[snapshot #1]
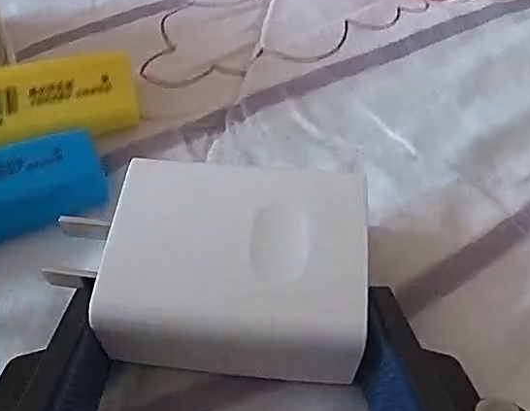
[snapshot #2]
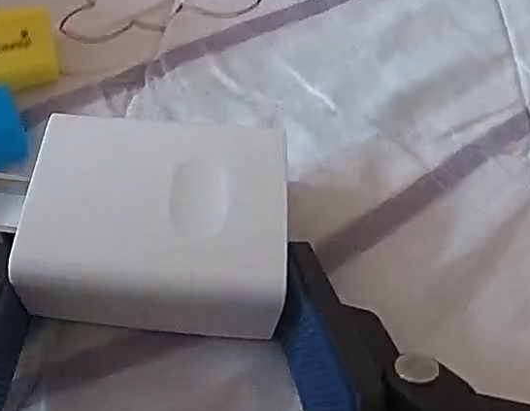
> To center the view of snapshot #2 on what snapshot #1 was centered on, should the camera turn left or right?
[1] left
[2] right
[1] left
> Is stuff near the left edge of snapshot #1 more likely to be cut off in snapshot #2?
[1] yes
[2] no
[1] yes
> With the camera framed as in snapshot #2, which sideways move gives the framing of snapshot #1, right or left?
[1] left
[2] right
[1] left
